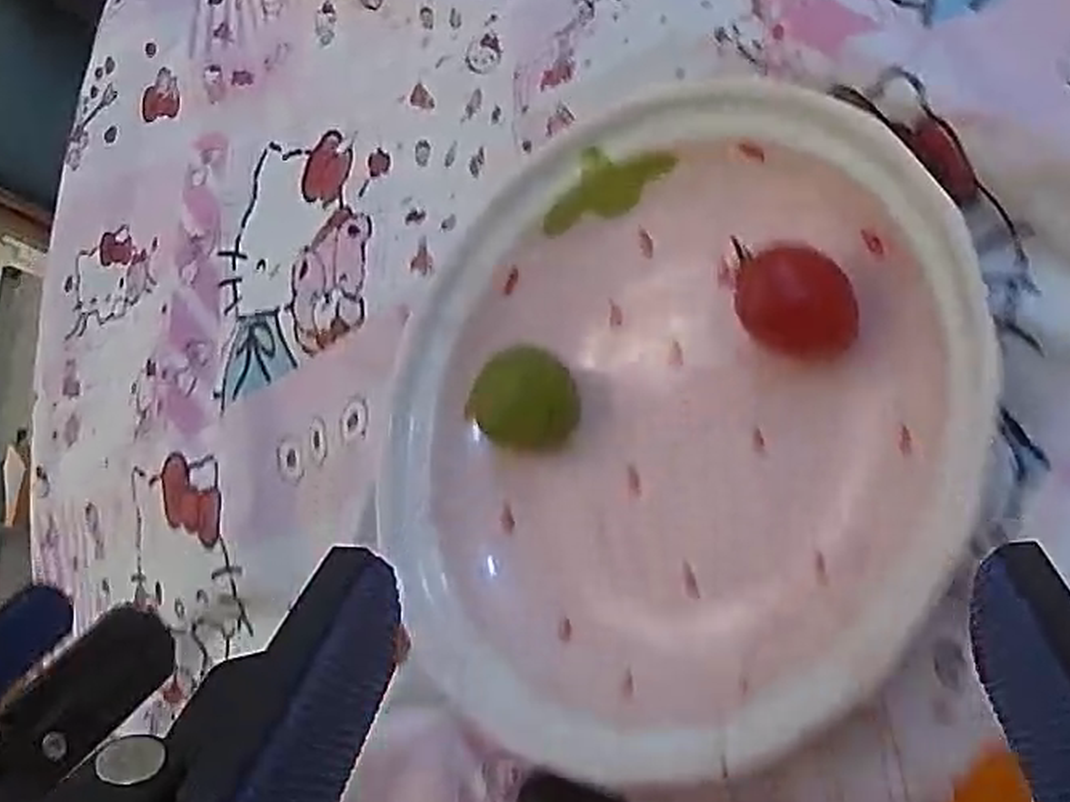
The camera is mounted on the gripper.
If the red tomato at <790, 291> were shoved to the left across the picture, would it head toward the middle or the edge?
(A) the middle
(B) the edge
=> (A)
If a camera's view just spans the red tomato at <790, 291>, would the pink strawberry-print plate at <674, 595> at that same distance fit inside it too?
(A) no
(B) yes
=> (A)
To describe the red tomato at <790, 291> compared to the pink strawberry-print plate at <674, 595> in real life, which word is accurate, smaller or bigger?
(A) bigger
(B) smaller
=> (B)
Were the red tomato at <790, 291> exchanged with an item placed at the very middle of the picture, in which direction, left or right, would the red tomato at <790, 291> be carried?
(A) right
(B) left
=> (B)
